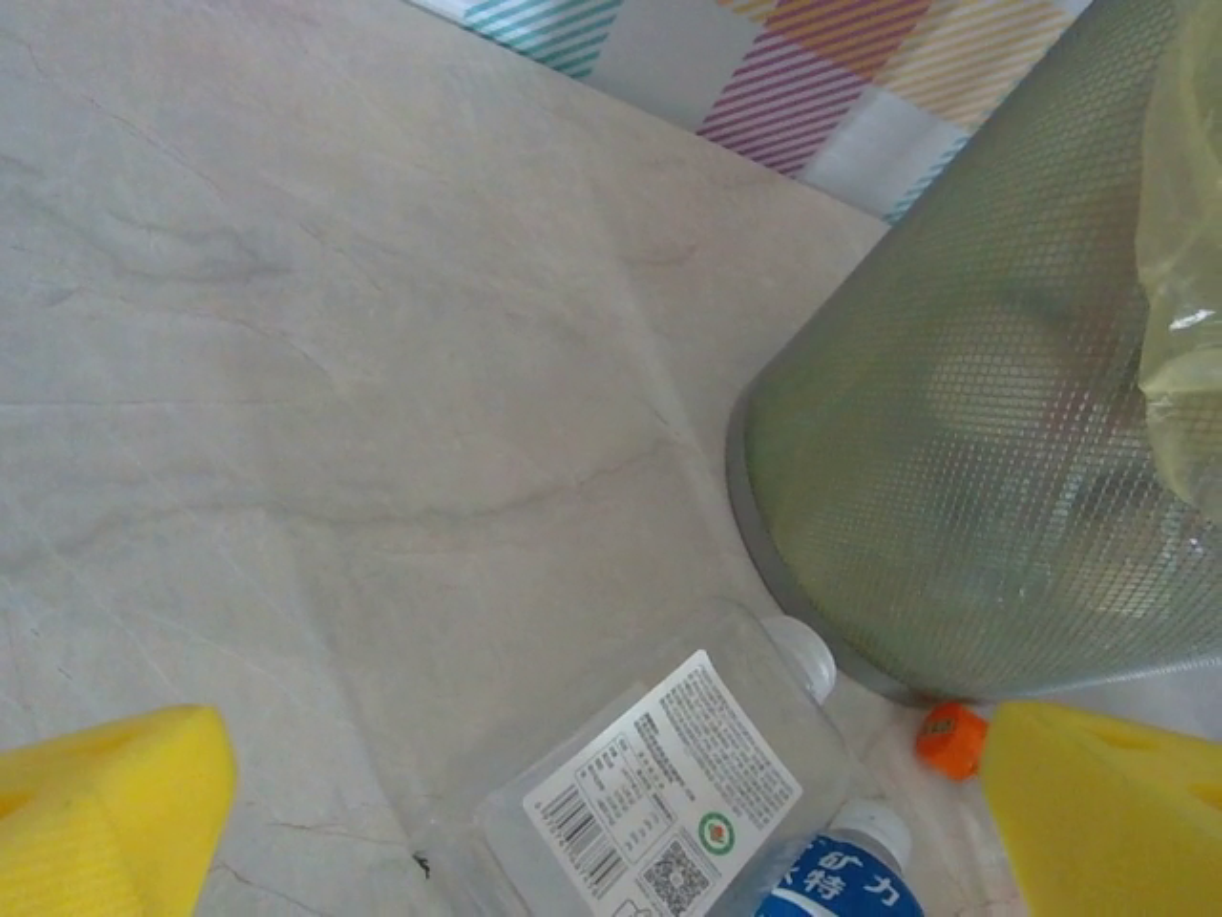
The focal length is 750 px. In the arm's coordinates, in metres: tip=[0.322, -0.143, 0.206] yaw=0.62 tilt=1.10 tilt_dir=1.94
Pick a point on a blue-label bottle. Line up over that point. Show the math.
Blue-label bottle: at (841, 877)
Going straight down, the gripper lands at: (338, 874)
Error right in the picture ~ 0.153 m
Error up in the picture ~ 0.000 m
Picture right, in the arm's axes = (cos(yaw), sin(yaw)) = (cos(0.62), sin(0.62)) = (0.814, 0.581)
Picture up, in the arm's axes = (-sin(yaw), cos(yaw)) = (-0.581, 0.814)
Move = error right * picture right + error up * picture up = 0.153 * (0.814, 0.581) + 0.000 * (-0.581, 0.814) = (0.125, 0.089) m
New position = tip + move = (0.322, -0.143) + (0.125, 0.089) = (0.447, -0.054) m
Distance to move = sqrt(0.125**2 + 0.089**2) = 0.153 m
Lined up to begin with (within 0.02 m)? 0.153 >= 0.02, so no
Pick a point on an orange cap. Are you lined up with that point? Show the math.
Orange cap: at (951, 734)
Going straight down, the gripper lands at: (338, 874)
Error right in the picture ~ 0.247 m
Error up in the picture ~ 0.061 m
Picture right, in the arm's axes = (cos(yaw), sin(yaw)) = (cos(0.62), sin(0.62)) = (0.814, 0.581)
Picture up, in the arm's axes = (-sin(yaw), cos(yaw)) = (-0.581, 0.814)
Move = error right * picture right + error up * picture up = 0.247 * (0.814, 0.581) + 0.061 * (-0.581, 0.814) = (0.166, 0.193) m
New position = tip + move = (0.322, -0.143) + (0.166, 0.193) = (0.488, 0.050) m
Distance to move = sqrt(0.166**2 + 0.193**2) = 0.255 m
Lined up (within 0.02 m)? 0.255 >= 0.02, so no
